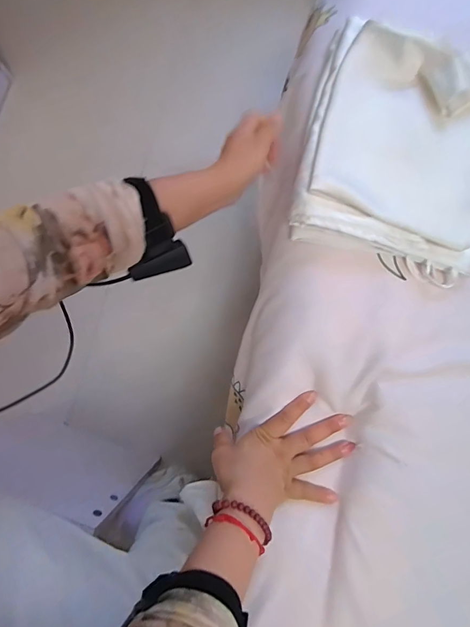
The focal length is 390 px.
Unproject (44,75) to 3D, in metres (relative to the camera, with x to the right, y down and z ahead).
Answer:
(-0.646, -0.813, 1.293)

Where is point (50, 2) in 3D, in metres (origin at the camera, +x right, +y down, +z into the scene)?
(-0.573, -0.970, 1.162)

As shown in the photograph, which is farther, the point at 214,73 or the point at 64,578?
the point at 214,73

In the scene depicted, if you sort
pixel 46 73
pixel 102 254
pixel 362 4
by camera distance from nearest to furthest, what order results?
pixel 102 254
pixel 362 4
pixel 46 73

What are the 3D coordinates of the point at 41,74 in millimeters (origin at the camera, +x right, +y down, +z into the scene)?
(-653, -813, 1287)

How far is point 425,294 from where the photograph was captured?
1.408 ft

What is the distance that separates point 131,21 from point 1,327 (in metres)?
1.347

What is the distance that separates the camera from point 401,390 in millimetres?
429

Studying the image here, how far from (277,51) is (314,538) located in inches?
54.66

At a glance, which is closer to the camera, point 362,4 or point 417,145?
point 417,145

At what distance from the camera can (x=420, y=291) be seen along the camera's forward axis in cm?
43.0

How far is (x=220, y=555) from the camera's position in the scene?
34.3cm

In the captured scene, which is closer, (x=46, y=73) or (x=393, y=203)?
(x=393, y=203)

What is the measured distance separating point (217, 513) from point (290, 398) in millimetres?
140

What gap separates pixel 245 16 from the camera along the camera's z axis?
1.175 metres

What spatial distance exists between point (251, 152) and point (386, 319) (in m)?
0.236

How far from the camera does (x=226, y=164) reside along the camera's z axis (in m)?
0.410

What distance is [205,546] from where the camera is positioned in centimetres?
34.7

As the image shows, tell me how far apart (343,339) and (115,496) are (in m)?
0.438

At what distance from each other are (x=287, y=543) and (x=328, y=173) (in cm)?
40.3

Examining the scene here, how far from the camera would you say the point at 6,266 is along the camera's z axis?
29.4cm

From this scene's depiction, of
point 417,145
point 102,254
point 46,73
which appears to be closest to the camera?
point 102,254

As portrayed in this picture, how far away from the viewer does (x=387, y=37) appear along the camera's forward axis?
413 mm
